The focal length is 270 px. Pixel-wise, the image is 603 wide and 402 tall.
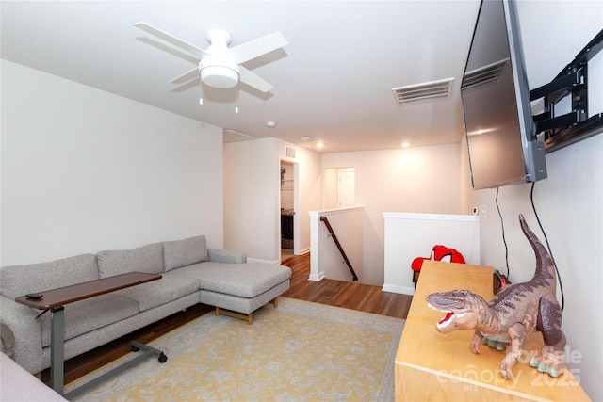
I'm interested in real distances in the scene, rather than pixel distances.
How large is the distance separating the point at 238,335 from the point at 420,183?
500cm

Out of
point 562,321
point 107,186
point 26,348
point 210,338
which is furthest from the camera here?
point 107,186

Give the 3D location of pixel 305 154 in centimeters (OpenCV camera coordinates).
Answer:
(10, -107, 618)

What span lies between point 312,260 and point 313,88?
257 cm

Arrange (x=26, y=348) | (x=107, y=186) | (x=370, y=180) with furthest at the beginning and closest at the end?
(x=370, y=180) → (x=107, y=186) → (x=26, y=348)

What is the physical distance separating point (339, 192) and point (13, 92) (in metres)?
6.71

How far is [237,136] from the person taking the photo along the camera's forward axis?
5113 millimetres

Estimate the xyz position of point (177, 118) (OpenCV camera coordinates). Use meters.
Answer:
(-1.72, -1.15, 3.71)

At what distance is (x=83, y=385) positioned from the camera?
5.78 ft

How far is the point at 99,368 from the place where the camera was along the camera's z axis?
2045 mm

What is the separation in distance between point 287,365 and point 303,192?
4.29 meters

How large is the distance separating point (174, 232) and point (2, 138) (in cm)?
189

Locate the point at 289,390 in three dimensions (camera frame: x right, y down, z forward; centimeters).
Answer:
(-8, 130, 183)

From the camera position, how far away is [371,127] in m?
4.30

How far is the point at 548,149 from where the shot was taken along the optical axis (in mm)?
1009

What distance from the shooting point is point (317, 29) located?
1.82 m

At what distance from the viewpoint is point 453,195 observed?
5680mm

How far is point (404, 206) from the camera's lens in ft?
20.2

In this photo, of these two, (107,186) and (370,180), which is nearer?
(107,186)

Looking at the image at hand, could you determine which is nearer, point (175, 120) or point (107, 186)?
point (107, 186)

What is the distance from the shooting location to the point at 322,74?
2467mm

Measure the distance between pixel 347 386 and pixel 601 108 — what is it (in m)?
1.99
